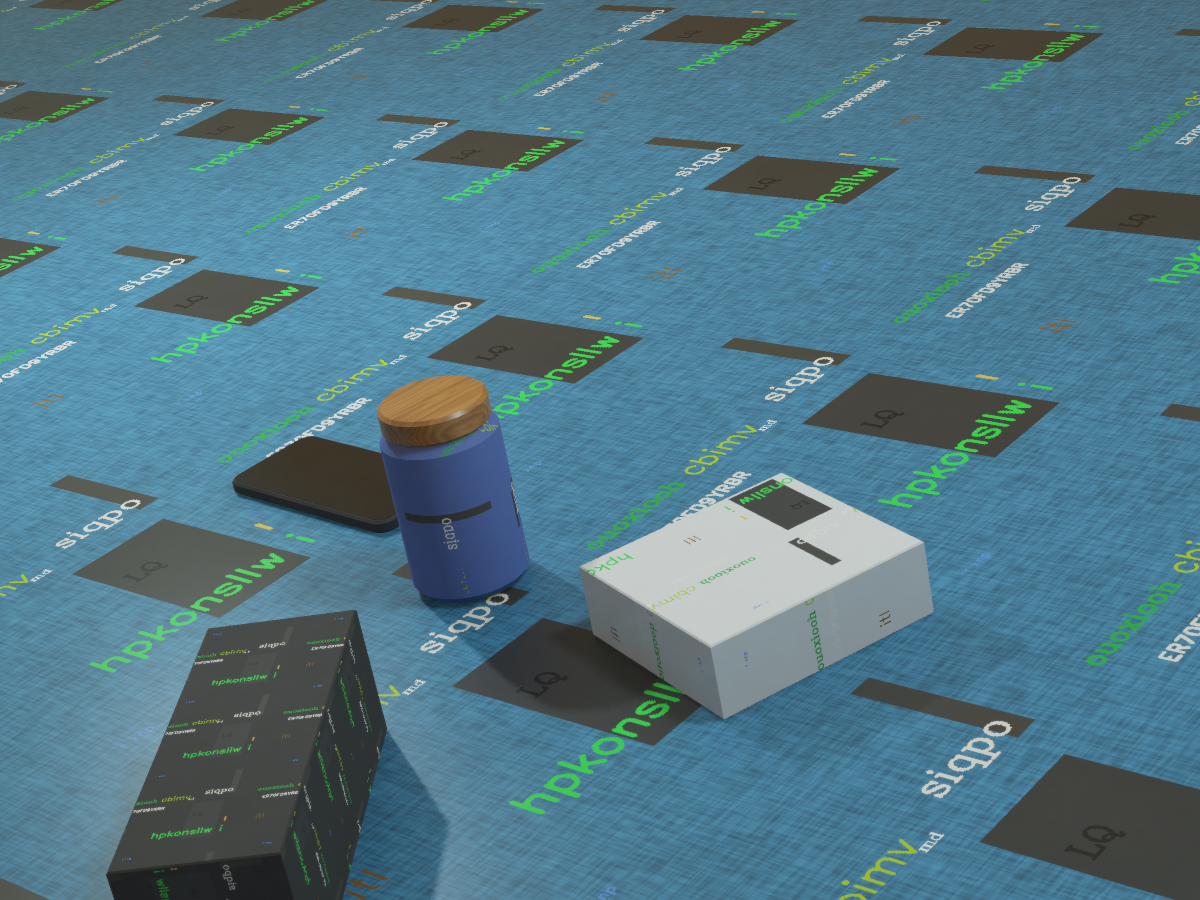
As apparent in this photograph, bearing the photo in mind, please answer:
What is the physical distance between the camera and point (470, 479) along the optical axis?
49.21 inches

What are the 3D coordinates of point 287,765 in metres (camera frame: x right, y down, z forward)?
(-0.135, 0.137, 1.032)

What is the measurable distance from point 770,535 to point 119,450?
53.7 cm

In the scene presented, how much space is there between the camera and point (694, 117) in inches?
77.45

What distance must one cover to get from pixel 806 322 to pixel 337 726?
562mm

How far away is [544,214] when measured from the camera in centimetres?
182.0

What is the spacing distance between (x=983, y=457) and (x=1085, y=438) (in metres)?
0.058

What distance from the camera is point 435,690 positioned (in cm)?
120.7

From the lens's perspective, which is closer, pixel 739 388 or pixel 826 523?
pixel 826 523

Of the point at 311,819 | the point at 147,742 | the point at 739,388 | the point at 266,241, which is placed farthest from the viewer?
the point at 266,241

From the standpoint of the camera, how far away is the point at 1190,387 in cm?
135.9

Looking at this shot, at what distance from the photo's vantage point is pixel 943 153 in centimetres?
178.1

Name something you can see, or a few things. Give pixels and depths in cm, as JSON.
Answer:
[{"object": "jar", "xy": [452, 489], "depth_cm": 124.9}]

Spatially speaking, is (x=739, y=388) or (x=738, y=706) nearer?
(x=738, y=706)

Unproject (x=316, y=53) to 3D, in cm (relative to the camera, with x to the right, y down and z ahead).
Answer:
(-28.2, -39.4, 236.9)

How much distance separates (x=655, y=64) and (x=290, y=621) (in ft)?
3.546

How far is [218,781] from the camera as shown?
1.031 m

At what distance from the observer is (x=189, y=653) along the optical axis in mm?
1290
